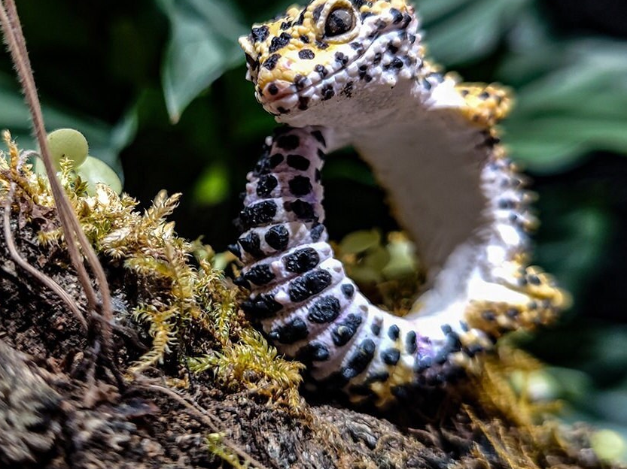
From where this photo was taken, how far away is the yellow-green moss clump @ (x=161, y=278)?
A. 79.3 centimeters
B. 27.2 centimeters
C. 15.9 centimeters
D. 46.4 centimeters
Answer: C.
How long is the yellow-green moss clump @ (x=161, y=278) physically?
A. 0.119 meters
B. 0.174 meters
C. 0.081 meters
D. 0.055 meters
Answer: D.
